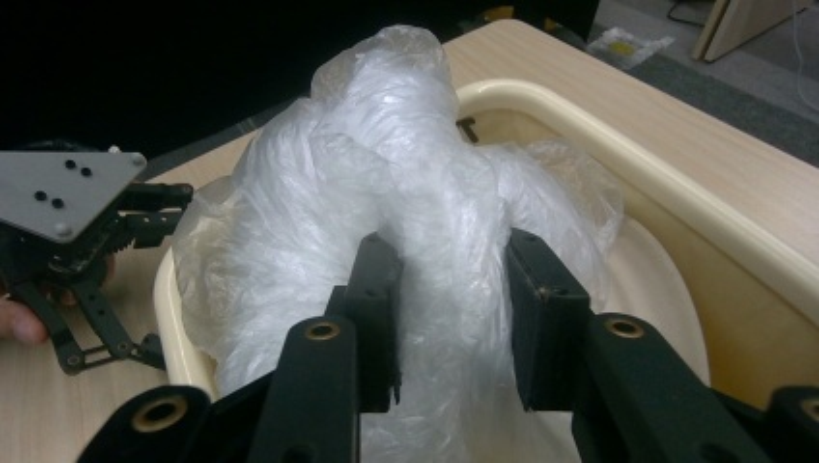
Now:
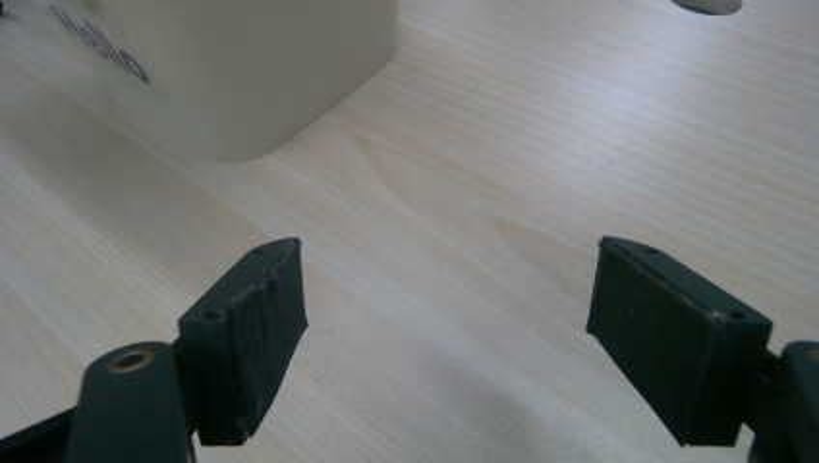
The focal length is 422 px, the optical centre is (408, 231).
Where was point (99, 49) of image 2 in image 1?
out of view
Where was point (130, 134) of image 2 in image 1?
out of view
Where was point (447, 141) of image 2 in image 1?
out of view
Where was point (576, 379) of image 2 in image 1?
out of view
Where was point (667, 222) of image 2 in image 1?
out of view
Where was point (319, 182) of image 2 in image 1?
out of view
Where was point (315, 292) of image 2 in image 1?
out of view
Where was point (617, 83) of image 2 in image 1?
out of view
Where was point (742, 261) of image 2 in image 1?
out of view
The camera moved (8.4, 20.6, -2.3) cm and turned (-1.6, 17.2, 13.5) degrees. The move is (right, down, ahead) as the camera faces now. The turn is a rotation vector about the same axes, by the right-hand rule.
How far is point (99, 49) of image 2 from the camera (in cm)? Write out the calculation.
Match in image 1: out of view, so can't triangulate
Estimated depth ≈ 19.6 cm
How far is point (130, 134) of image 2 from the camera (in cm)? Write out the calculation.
Match in image 1: out of view, so can't triangulate
Estimated depth ≈ 22.2 cm
